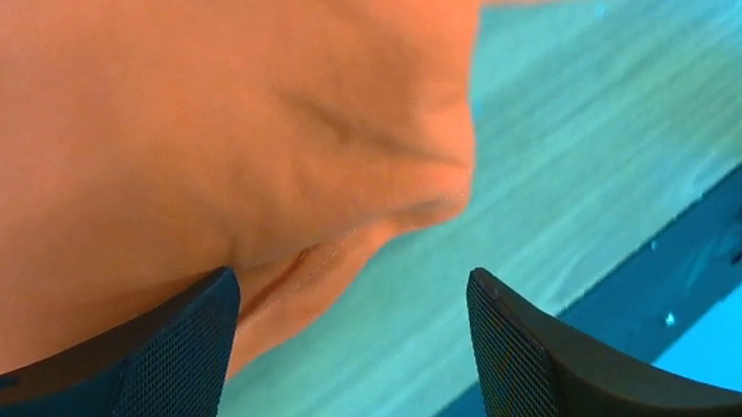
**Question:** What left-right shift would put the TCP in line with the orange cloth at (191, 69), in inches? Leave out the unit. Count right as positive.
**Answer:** -1.3

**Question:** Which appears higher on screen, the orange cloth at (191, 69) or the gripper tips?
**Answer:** the orange cloth at (191, 69)

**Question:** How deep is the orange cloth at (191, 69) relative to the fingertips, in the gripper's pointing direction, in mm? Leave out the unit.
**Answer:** 20

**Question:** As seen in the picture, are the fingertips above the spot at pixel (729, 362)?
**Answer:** yes

